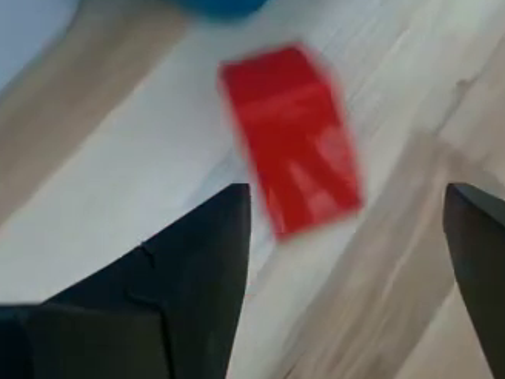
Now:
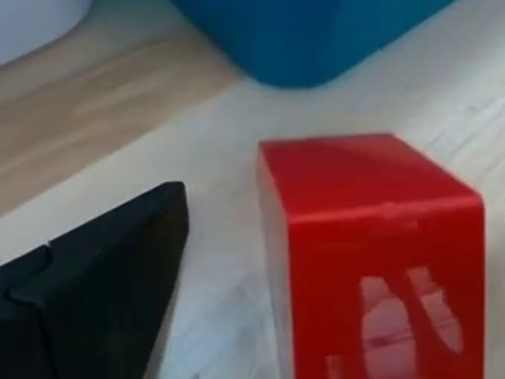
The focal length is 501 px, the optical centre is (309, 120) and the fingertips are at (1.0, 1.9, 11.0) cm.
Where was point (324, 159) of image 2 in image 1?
[257, 73]
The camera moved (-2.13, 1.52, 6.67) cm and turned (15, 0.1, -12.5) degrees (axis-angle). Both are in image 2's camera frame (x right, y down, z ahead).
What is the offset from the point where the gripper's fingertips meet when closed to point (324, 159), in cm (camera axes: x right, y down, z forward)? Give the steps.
Same point in image 1: (257, 73)
Lens distortion: small
Corrected for the turn = (257, 73) rotated by (-15, -0.1, 12.5) degrees = (253, 194)
Parallax in x = 253 − 324 = -71 px
Pixels from centre = 253 − 309 = -56 px
Depth = (focal length × move right − pixels from centre × move ahead) ÷ parallax = (501 × (-2.13) − (-56) × 6.67) ÷ (-71) = (-1067.13 − (-373.52)) ÷ (-71) = -693.61 ÷ (-71) = 9.8 cm
Right of the camera = (x − centre x) × depth ÷ focal length = (324 − 309) × 9.8 ÷ 501 = 0.3 cm
Down from the camera = (y − centre y) × depth ÷ focal length = (159 − 120) × 9.8 ÷ 501 = 0.8 cm
From the fingertips = (right, down, depth) − fingertips = (0.3, 0.8, 9.8) − (1.0, 1.9, 11.0) = (-0.7, -1.1, -1.2) cm
Would closing now pinch that exact spot? maybe
